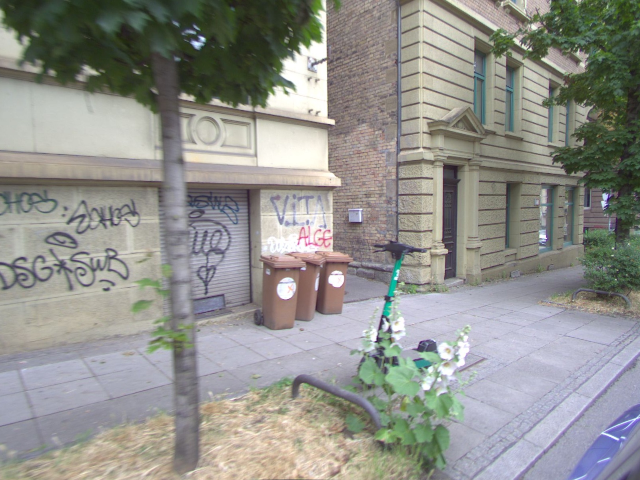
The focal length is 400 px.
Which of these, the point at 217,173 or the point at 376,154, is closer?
the point at 217,173

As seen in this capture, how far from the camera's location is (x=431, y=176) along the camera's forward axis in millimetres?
8775

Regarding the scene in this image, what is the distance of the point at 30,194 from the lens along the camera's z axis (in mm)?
3702

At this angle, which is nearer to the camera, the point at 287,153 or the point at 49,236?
the point at 49,236

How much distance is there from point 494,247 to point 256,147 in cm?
793

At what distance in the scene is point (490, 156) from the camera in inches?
425

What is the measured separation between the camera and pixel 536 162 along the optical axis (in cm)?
1286

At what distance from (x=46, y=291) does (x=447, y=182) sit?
8.52 meters

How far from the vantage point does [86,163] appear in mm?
4032

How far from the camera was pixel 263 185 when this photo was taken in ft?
18.8

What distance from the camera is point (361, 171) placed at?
9.88 metres

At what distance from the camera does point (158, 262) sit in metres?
4.66

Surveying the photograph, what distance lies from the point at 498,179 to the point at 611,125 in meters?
3.00

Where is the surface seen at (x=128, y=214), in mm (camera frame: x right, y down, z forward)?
(-2202, -283, 4422)

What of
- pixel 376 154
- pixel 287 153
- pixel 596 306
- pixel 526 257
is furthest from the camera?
pixel 526 257

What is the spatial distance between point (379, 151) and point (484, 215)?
3.42 metres

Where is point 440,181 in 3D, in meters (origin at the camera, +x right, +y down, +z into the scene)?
(2.62, -1.22, 8.86)

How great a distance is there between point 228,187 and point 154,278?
1667 mm

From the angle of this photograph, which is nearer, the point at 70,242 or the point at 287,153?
the point at 70,242

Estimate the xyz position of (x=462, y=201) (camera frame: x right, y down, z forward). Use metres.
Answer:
(3.52, -0.92, 10.15)

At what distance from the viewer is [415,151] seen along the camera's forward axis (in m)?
8.59

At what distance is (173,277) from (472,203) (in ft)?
25.2

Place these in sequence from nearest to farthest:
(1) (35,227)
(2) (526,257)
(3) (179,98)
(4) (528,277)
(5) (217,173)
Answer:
(3) (179,98) → (1) (35,227) → (5) (217,173) → (4) (528,277) → (2) (526,257)
